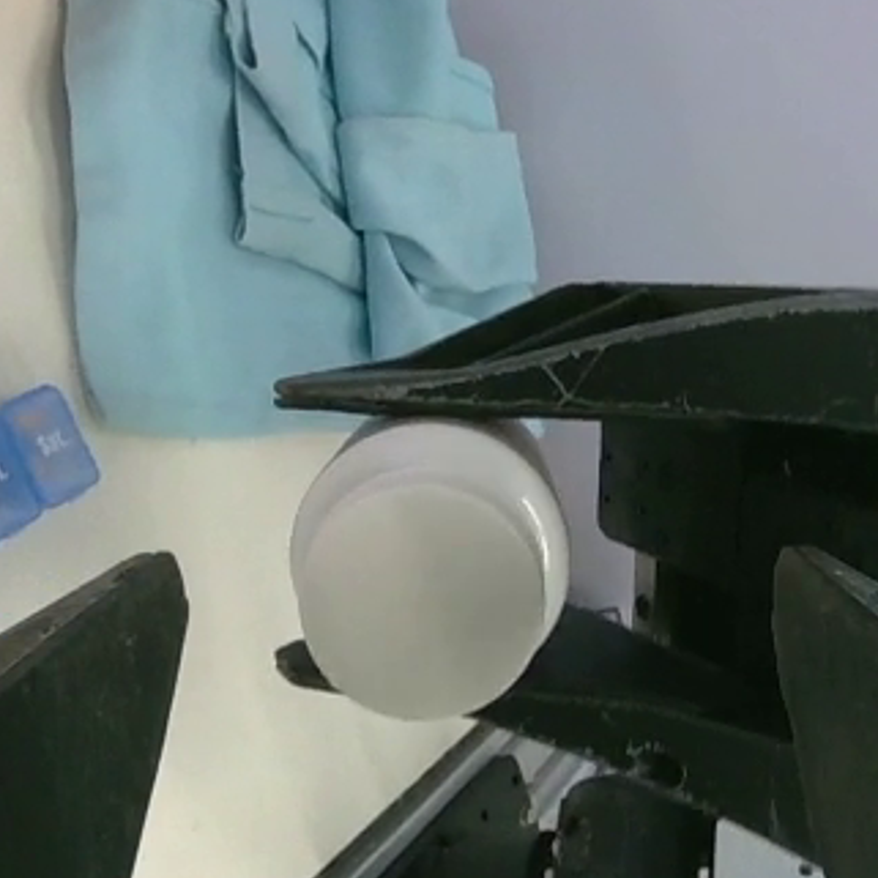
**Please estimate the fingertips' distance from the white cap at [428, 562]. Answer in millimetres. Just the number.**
18

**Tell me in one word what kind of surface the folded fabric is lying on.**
Table

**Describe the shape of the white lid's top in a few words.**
Round and flat

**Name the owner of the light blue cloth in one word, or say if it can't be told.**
Unknown

